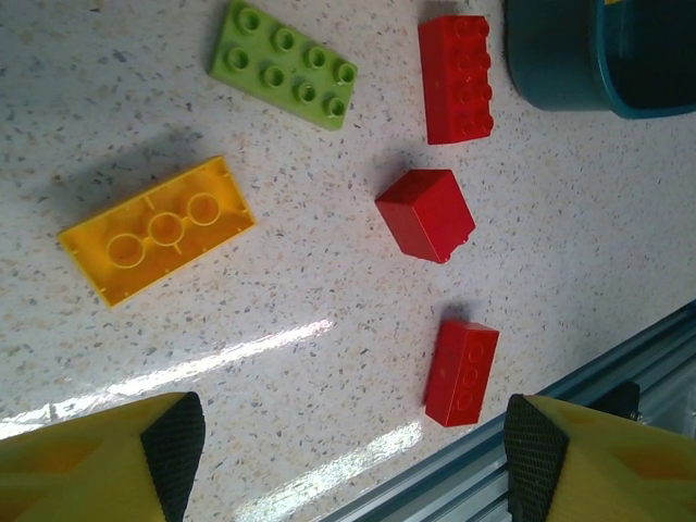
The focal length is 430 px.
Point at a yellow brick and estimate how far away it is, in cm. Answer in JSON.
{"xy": [158, 228], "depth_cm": 15.9}
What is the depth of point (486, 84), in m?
0.232
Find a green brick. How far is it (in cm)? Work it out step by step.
Location: (286, 63)
Edge pixels: (220, 34), (350, 100)
Size in pixels = sqrt((350 - 220)^2 + (100 - 34)^2) = 146 px
Actual size: about 6.4 cm
Depth = focal length * actual size / size in pixels = 430 * 6.4 / 146 = 18.8 cm
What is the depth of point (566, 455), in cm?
6.9
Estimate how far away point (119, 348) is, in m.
0.177
